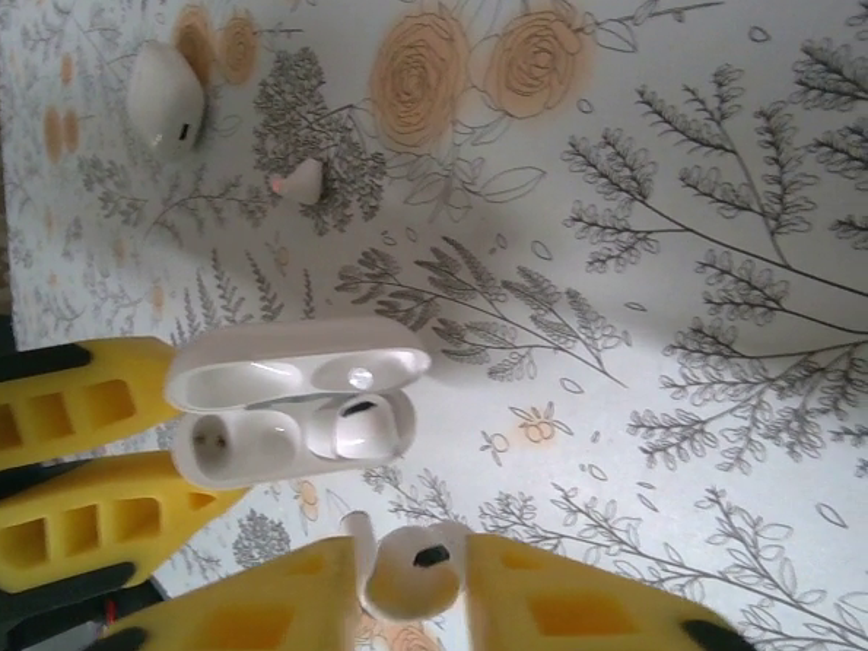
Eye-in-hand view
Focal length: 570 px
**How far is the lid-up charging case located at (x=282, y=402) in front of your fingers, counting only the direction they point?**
about 4.9 centimeters

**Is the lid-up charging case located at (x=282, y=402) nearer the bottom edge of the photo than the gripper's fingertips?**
no

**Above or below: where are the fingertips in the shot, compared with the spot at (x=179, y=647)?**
above

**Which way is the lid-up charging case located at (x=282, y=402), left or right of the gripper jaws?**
left

